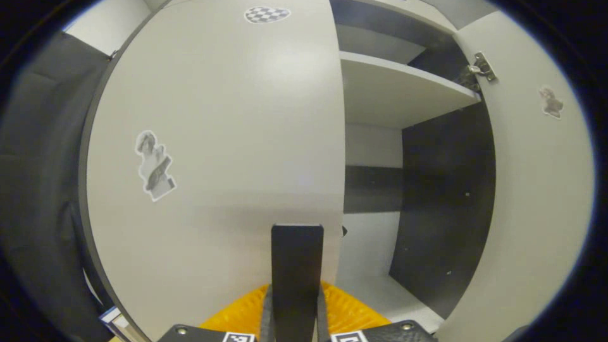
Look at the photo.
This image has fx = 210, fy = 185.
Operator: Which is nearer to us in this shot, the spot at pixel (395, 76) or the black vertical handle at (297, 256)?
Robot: The black vertical handle at (297, 256), by the look of it.
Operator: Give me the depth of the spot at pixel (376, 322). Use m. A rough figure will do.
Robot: Approximately 0.07 metres.
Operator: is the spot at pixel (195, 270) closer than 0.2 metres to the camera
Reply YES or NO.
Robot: YES.
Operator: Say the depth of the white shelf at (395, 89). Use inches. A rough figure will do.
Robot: It's roughly 10 inches from the lens.
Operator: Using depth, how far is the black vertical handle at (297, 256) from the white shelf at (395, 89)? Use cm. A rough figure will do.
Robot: Looks like 27 centimetres.
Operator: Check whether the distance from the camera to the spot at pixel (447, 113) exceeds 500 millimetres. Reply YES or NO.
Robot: NO.
